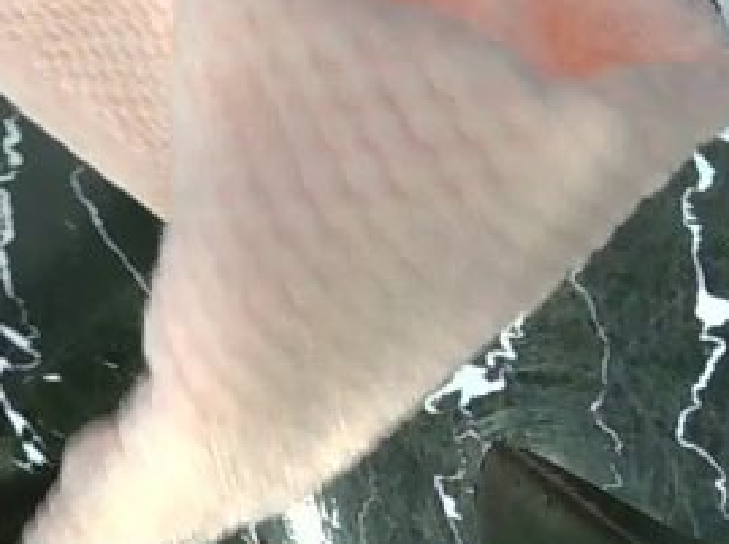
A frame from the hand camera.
Q1. Need the farther of the spot at pixel (559,101) and the spot at pixel (708,461) from the camera. Reply in plain English.
A1. It would be the spot at pixel (708,461).

Q2. distance from camera to the spot at pixel (174,474)? Reply in plain English.
A2. Roughly 5.8 inches.

Q3. Please report the distance between the lens and the spot at pixel (597,179). Reply in plain English.
A3. 5.0 inches from the camera.

Q4. Which of these two is further from the camera: the spot at pixel (50,104), the spot at pixel (321,401)? Reply in plain English.
A4. The farther one is the spot at pixel (50,104).

Q5. distance from the spot at pixel (20,445) to the spot at pixel (174,474)? Reply in plain English.
A5. ~8.6 inches

Q6. What distance is the spot at pixel (20,445) from the camera at? Reply in plain English.
A6. That's 13.5 inches.

Q7. Between the spot at pixel (597,179) and the spot at pixel (559,101), what's the distance? Reply in plain English.
A7. Approximately 0.4 inches.

Q8. how far away is the spot at pixel (321,401) from the spot at pixel (50,104)
Reply in plain English.
A8. approx 5.8 inches

